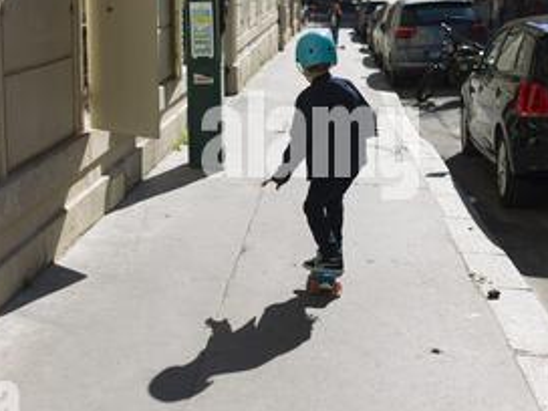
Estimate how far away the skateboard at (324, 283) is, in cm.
549.2
